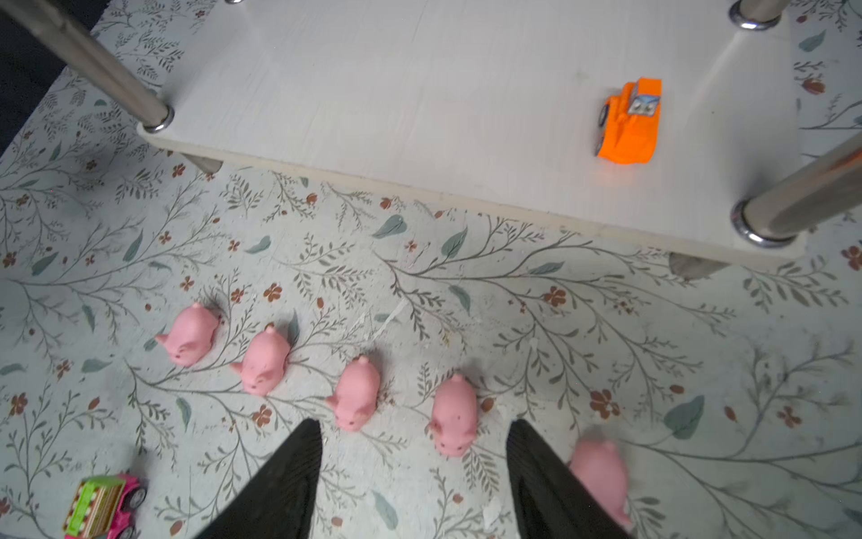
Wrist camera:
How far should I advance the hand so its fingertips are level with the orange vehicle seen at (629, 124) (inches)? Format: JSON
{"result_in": 5.1}

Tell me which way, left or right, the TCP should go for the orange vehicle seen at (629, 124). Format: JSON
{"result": "right"}

